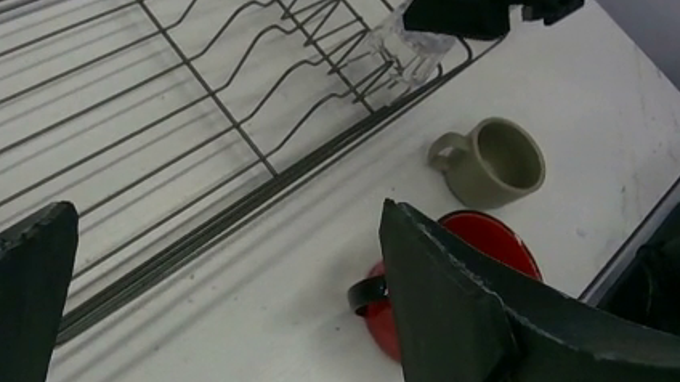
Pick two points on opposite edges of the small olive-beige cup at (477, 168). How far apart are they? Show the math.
Real span ≈ 7.7 cm
Endpoints: (446, 180), (536, 146)
Span in pixels = √((536 - 446)² + (180 - 146)²) = 96 px
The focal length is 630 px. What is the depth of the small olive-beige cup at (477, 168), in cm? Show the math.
Depth = focal length × real span / span in pixels = 630 × 7.7 / 96 = 50.5 cm
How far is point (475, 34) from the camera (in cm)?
38.4
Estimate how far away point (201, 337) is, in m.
0.39
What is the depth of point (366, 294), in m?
0.37
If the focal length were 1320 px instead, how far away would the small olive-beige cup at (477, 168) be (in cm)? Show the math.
Depth = focal length × real span / span in pixels = 1320 × 7.7 / 96 = 105.9 cm
